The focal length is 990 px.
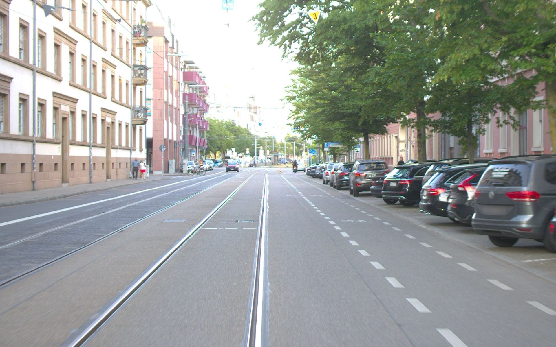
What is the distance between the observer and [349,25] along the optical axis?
105 feet

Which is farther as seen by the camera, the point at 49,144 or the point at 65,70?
the point at 65,70

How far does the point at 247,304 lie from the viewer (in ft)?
33.1

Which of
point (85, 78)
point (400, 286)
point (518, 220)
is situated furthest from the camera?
point (85, 78)

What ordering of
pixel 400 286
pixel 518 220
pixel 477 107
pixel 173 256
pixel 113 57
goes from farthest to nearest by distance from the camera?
pixel 113 57, pixel 477 107, pixel 518 220, pixel 173 256, pixel 400 286

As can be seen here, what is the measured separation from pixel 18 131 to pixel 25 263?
92.1 ft

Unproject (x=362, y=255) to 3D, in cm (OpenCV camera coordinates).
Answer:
(136, 134, 1561)

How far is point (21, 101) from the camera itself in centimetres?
4151

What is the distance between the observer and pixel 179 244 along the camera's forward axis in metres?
17.1

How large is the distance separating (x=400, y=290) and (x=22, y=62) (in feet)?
108

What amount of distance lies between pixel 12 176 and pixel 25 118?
313cm

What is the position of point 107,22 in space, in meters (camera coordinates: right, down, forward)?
(-10.63, -9.22, 62.42)

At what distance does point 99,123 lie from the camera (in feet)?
195

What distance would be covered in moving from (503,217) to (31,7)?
31.0m

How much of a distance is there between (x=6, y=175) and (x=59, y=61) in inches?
431

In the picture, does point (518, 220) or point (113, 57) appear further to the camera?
point (113, 57)

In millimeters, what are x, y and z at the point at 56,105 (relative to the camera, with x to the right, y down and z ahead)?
(-10668, -3099, 48259)

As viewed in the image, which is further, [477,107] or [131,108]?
[131,108]

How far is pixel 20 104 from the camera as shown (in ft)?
136

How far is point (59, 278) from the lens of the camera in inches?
477

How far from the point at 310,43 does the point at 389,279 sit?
1019 inches

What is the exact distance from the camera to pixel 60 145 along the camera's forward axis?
160ft

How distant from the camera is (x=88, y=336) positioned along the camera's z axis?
8.28 meters
